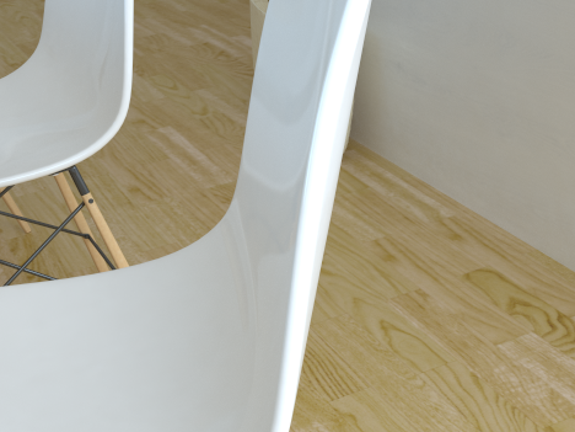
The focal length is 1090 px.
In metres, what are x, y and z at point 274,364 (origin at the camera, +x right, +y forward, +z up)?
(-0.01, 0.86, -0.12)

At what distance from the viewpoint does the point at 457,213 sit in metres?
2.24

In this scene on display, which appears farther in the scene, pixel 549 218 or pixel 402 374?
pixel 549 218

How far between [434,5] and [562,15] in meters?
0.41

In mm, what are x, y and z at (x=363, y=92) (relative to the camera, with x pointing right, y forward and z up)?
(179, 2565, 291)

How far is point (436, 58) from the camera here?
2.22m

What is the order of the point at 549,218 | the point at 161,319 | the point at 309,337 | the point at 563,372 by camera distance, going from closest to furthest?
the point at 161,319, the point at 563,372, the point at 309,337, the point at 549,218

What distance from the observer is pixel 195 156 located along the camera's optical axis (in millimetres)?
2671

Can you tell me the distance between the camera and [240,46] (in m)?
3.52

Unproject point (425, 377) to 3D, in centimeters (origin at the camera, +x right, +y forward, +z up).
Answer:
(22, 172, -25)

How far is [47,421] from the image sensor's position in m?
0.92

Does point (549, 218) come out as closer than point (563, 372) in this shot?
No

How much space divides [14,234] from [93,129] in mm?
952

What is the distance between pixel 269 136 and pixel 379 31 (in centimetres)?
148

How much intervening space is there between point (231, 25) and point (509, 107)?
190cm

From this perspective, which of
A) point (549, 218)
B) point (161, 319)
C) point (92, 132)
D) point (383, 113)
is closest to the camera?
point (161, 319)

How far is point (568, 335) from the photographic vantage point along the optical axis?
1784 mm

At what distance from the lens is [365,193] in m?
2.38

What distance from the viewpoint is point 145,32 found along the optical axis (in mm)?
3783

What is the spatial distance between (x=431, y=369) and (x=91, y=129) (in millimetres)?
662

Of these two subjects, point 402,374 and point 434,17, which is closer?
point 402,374

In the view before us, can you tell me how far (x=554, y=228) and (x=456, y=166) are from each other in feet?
1.07

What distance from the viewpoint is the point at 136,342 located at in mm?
1013
